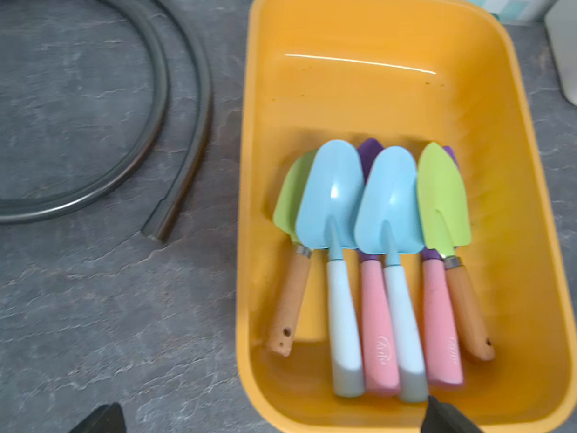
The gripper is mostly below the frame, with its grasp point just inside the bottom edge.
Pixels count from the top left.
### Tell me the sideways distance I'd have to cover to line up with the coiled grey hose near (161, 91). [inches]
4.1 inches to the left

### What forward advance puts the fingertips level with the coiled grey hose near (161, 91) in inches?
10.7 inches

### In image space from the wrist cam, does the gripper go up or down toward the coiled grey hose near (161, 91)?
up

